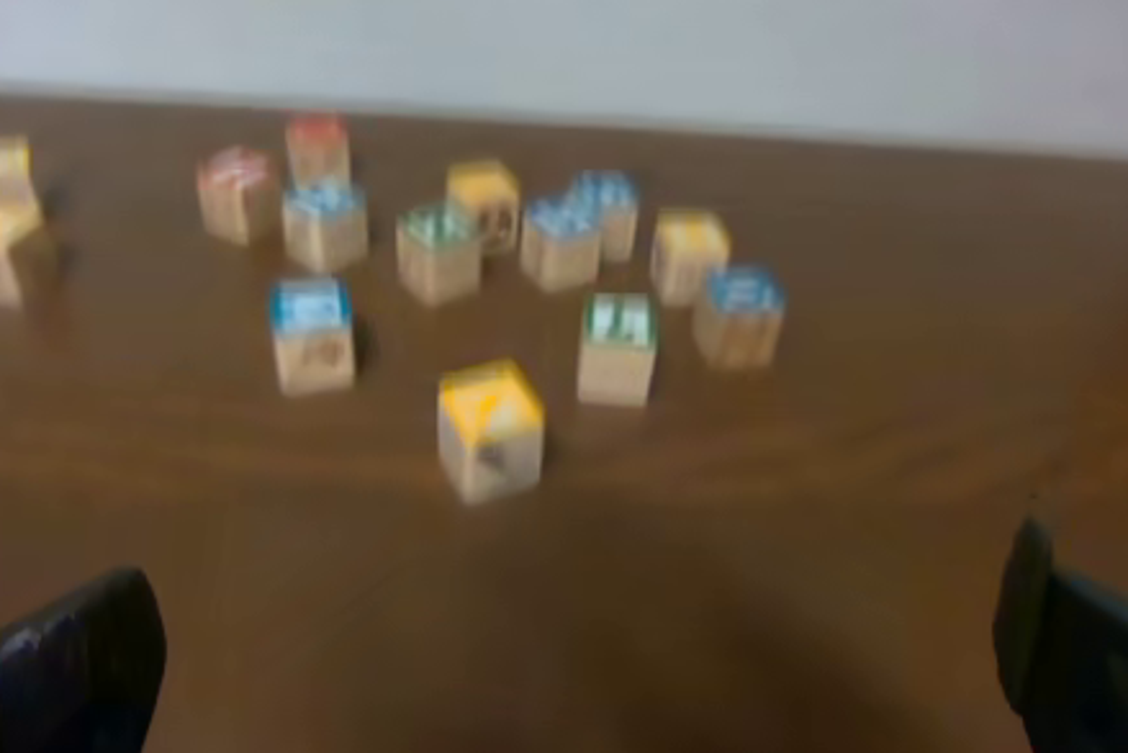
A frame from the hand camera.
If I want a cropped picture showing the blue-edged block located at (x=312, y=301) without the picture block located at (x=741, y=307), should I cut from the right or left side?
right
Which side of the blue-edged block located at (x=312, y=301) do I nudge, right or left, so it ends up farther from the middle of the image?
right
